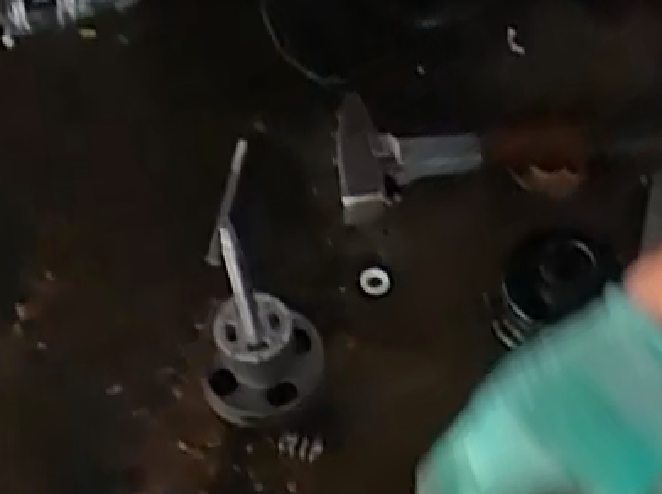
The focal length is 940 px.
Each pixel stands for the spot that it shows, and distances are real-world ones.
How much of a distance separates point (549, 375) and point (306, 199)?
14.04 inches

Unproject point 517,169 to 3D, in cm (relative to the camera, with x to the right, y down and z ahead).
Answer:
(14.9, -6.2, 74.9)

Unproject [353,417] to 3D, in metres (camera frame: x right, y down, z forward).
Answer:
(0.016, 0.116, 0.643)

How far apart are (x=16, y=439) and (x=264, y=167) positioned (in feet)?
0.926

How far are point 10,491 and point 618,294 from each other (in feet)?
1.380

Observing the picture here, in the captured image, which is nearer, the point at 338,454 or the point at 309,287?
the point at 338,454

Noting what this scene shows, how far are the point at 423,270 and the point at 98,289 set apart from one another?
0.249 m

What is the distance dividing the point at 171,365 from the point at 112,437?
0.216ft

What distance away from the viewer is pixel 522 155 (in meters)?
0.752

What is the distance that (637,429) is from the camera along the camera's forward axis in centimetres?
42.4

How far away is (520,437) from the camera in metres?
0.433

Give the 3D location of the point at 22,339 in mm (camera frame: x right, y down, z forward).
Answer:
(-233, 70, 718)

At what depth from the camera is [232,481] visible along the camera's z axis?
2.107ft

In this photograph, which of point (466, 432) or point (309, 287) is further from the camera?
point (309, 287)

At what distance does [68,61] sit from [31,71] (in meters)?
0.035

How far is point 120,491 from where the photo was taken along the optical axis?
2.123 feet

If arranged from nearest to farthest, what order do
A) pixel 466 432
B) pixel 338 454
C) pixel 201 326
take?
1. pixel 466 432
2. pixel 338 454
3. pixel 201 326

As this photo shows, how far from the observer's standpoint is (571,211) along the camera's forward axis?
0.737m

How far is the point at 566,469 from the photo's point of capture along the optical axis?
42.0cm

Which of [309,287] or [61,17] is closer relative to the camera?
[309,287]

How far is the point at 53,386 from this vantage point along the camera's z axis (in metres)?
0.687

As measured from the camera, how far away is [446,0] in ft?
2.680

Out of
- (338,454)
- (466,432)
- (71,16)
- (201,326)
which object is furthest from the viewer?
(71,16)
